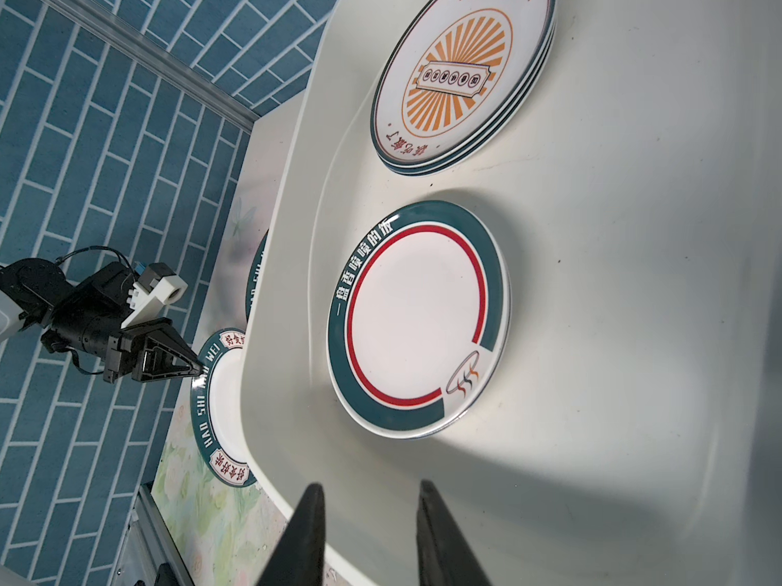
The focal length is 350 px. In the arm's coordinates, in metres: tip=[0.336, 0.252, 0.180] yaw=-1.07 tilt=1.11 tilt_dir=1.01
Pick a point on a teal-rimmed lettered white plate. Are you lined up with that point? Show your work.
Teal-rimmed lettered white plate: at (419, 313)
Where the gripper would land if it went straight down: (556, 482)
Offset right in the image ≈ -0.074 m
Offset up in the image ≈ 0.115 m
Image right, in the arm's axes = (cos(yaw), sin(yaw)) = (cos(-1.07), sin(-1.07)) = (0.480, -0.877)
Image up, in the arm's axes = (-sin(yaw), cos(yaw)) = (0.877, 0.480)
Move = offset right * image right + offset up * image up = -0.074 * (0.480, -0.877) + 0.115 * (0.877, 0.480) = (0.065, 0.120) m
New position = tip + move = (0.336, 0.252) + (0.065, 0.120) = (0.401, 0.372) m
Length of the move = sqrt(0.065^2 + 0.120^2) = 0.136 m
Lined up (within 0.02 m)? 0.136 >= 0.02, so no
